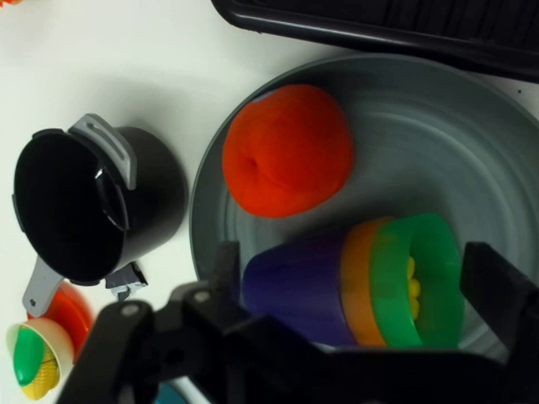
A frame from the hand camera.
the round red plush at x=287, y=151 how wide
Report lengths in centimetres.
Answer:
8 cm.
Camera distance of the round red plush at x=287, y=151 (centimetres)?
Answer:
22 cm.
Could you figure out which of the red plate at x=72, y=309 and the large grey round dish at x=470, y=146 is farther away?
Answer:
The red plate.
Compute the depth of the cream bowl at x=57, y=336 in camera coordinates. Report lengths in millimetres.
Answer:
433 mm.
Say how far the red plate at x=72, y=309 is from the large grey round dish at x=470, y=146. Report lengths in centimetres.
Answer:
42 cm.
